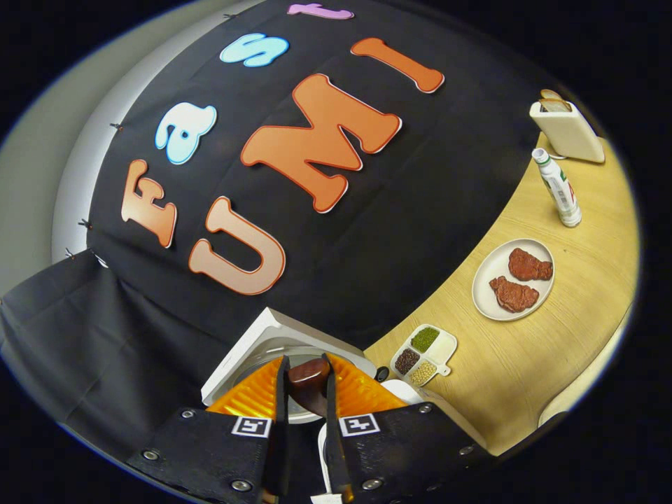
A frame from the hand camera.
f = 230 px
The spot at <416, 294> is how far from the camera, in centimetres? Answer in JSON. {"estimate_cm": 73.0}
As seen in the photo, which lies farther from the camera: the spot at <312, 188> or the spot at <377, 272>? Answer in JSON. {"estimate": "spot at <377, 272>"}
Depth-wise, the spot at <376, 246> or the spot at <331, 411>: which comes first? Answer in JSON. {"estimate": "spot at <331, 411>"}
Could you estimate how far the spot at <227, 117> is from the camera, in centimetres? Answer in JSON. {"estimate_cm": 49.3}
